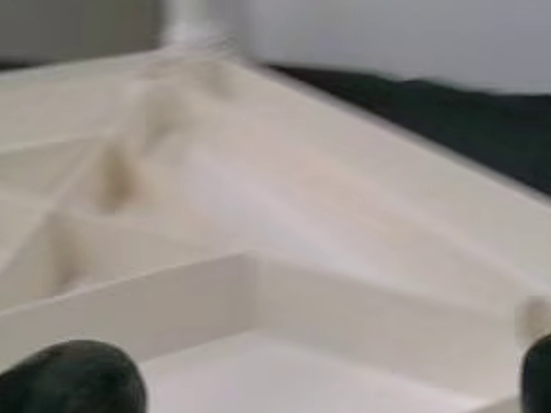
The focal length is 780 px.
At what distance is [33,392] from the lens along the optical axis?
0.08m

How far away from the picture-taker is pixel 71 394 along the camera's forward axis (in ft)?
0.26

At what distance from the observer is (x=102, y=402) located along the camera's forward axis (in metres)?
0.09

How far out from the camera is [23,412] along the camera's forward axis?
0.242ft

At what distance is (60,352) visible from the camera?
0.09m

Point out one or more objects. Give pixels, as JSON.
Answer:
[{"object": "ribbed underside", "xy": [290, 390]}]
